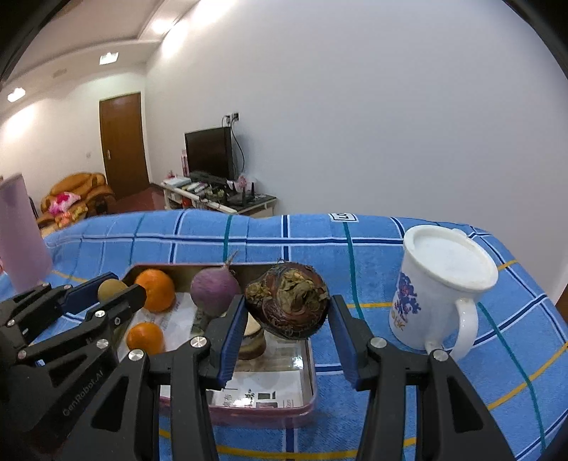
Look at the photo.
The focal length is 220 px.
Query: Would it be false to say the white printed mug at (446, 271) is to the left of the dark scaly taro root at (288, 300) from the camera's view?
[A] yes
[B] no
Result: A
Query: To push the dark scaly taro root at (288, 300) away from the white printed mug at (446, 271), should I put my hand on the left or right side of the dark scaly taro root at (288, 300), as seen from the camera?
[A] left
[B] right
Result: B
